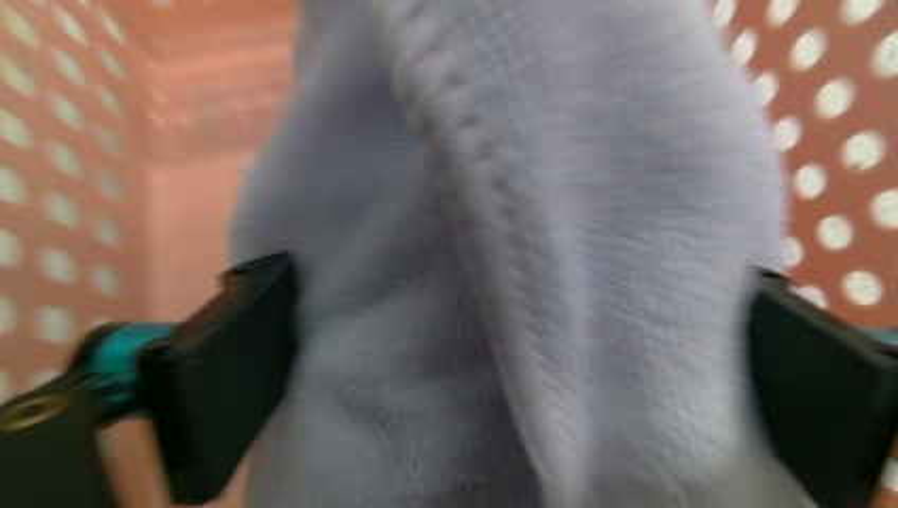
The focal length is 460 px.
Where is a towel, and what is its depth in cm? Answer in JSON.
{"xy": [509, 276], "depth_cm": 7.4}
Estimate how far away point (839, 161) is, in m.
0.164
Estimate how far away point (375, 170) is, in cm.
8.8
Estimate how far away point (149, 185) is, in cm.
18.2
